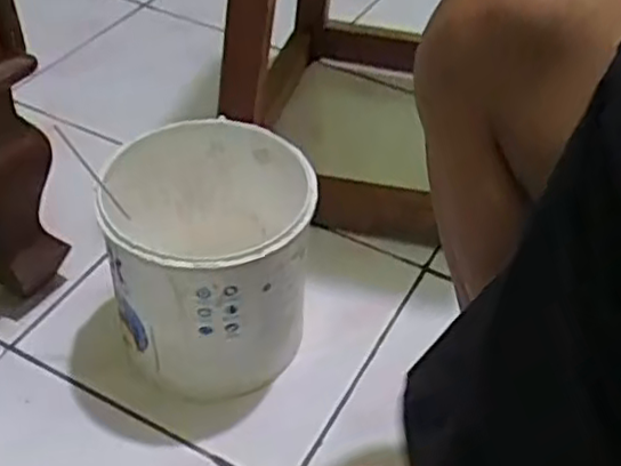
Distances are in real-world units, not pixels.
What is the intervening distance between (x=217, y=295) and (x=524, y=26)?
1.057 ft

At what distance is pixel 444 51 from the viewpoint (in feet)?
1.375

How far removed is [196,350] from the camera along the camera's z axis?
66.0cm

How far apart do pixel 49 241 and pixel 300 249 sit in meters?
0.284

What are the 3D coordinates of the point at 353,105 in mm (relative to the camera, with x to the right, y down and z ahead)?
(56, -168, 1042)

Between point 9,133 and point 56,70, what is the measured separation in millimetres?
508

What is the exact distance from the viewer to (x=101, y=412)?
2.341 feet

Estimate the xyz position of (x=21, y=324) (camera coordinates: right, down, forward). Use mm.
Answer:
(-279, 88, 763)

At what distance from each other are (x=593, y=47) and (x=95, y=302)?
57.9cm

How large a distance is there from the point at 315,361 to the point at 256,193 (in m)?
0.171

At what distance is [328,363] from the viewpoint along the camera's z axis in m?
0.758

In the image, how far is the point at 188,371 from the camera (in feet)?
2.222

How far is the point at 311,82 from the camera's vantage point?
3.414 ft

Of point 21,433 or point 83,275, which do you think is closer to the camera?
point 21,433

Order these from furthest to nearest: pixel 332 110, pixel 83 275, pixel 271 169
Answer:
pixel 332 110 > pixel 83 275 > pixel 271 169

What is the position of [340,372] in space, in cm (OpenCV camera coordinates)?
(2.9, 13.2, 74.9)

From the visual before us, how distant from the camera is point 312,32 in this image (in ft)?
3.471

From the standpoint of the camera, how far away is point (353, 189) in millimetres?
875

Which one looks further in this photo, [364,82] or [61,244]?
[364,82]

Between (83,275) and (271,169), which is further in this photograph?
(83,275)

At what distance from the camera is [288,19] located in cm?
105.0

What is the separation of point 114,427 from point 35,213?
21.3 centimetres

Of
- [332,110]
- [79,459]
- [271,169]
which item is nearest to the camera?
[79,459]
